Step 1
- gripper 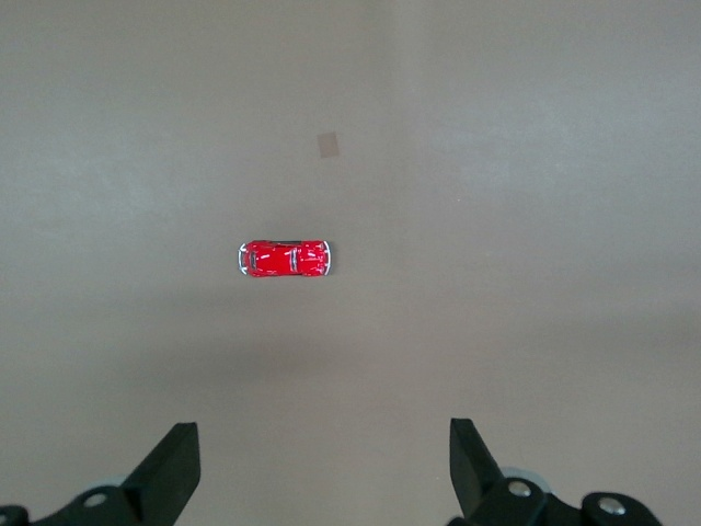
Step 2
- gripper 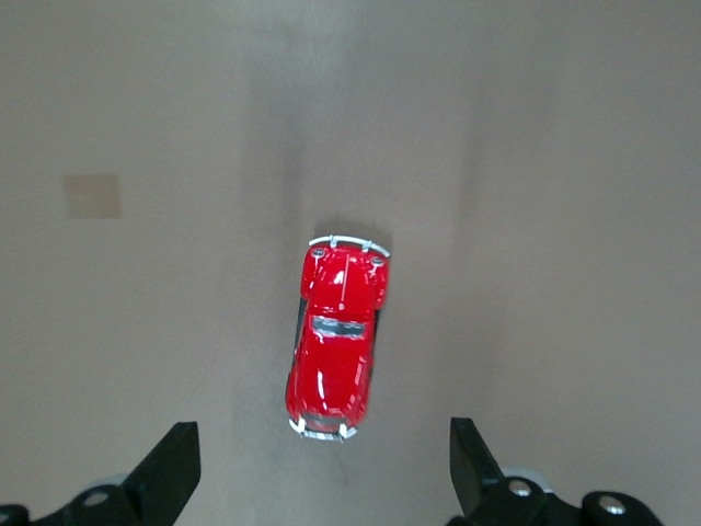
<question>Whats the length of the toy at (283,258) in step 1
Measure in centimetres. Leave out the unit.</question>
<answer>11.9</answer>
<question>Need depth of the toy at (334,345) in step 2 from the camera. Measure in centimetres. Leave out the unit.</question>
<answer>21.6</answer>
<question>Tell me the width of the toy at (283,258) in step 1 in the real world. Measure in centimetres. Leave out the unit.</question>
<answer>4.1</answer>
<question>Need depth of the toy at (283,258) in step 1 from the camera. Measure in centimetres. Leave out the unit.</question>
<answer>53.2</answer>
